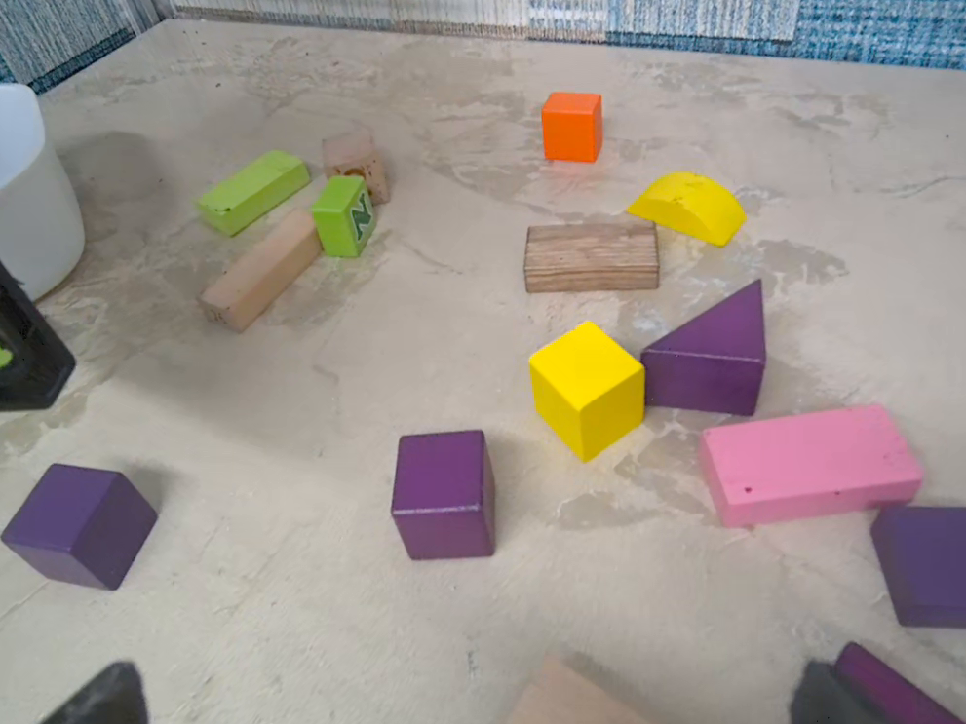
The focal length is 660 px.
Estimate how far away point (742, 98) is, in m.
0.39
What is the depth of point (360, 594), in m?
0.22
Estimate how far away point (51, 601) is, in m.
0.24
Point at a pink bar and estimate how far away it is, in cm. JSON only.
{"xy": [823, 462], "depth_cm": 21.3}
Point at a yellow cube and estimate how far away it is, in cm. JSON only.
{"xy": [589, 377], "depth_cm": 23.1}
